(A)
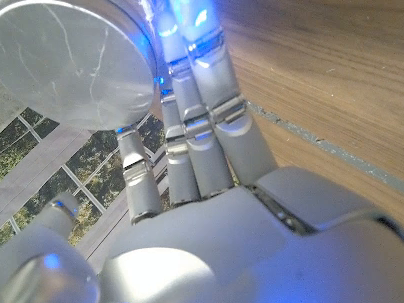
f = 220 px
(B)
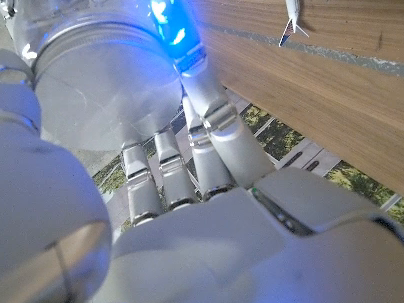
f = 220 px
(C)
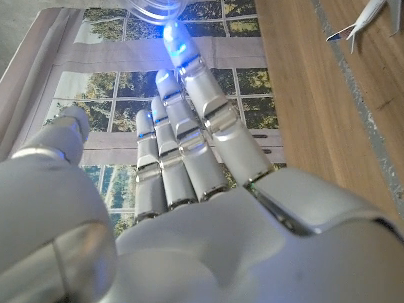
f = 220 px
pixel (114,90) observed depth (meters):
0.687
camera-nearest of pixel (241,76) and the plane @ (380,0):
plane @ (380,0)
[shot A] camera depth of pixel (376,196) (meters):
0.325
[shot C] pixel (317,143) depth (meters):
0.489
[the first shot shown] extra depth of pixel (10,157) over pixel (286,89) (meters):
0.402
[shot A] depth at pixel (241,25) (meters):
0.277
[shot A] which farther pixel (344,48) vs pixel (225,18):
pixel (225,18)
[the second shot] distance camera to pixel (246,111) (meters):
0.775
